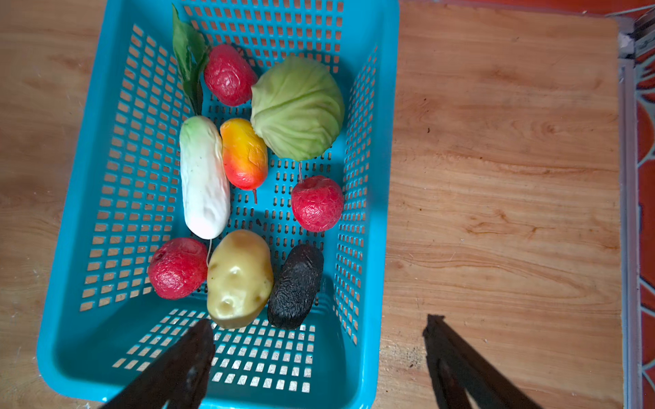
- the yellow potato breadth: 6.5 centimetres.
- the green cabbage at (296, 120) width across: 9.3 centimetres.
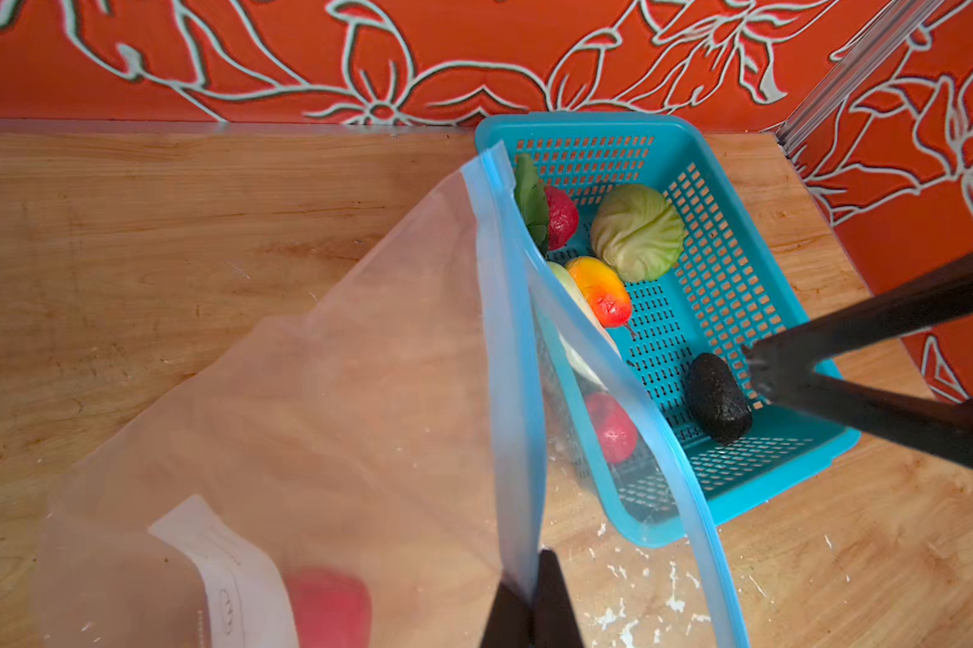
- the cabbage at (638, 230) breadth: 9.5 centimetres.
